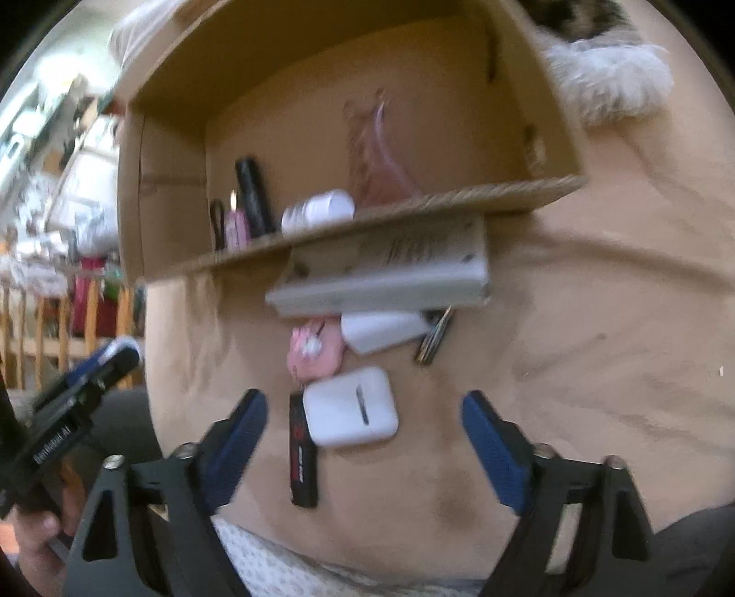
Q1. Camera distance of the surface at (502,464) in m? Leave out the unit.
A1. 0.070

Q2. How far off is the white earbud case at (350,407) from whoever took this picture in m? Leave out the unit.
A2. 0.149

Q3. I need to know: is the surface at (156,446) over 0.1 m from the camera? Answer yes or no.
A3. yes

